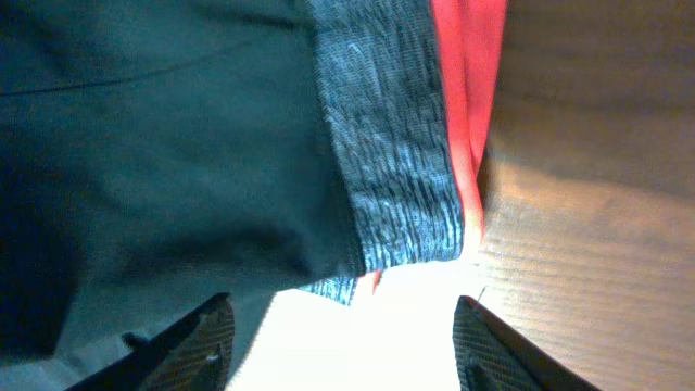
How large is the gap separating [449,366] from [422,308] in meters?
0.03

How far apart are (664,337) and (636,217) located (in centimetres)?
4.9

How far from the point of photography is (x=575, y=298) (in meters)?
0.14

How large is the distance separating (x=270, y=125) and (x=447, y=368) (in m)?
0.14

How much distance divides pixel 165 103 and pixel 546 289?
183 mm

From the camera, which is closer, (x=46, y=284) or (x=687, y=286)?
(x=687, y=286)

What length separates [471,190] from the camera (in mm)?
125

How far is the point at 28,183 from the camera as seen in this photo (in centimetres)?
17.5

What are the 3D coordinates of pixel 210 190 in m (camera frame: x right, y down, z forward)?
(-0.062, -0.001, 0.162)

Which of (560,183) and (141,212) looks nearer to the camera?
(560,183)

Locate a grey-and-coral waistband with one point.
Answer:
(402, 163)

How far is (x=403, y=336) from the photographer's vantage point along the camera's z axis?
168mm

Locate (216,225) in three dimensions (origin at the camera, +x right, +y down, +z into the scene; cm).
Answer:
(-6.0, 1.5, 16.5)

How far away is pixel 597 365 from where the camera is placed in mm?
143

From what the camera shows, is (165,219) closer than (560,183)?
No

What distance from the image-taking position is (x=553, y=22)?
0.12 m

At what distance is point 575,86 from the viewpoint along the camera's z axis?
0.413ft

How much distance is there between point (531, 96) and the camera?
0.429 ft
